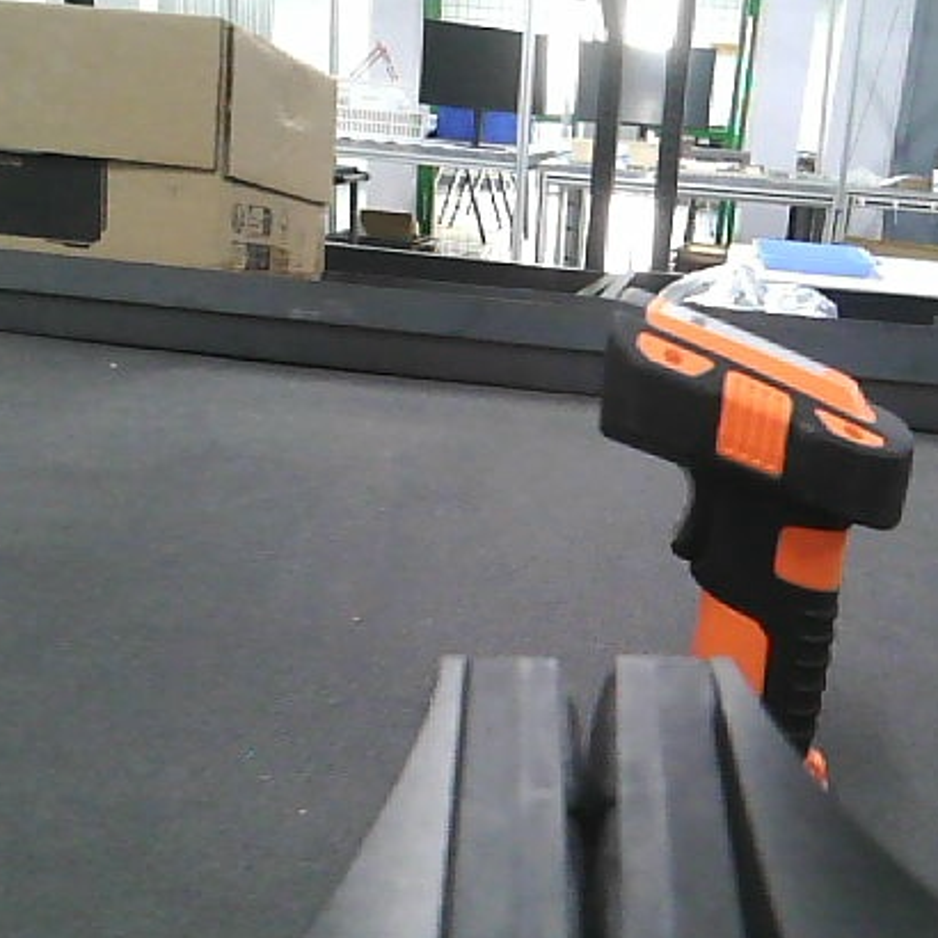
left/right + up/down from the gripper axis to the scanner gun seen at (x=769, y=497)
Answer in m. Right: 0.058m; down: 0.071m
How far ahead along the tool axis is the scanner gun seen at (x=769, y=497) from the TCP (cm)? 21.5cm
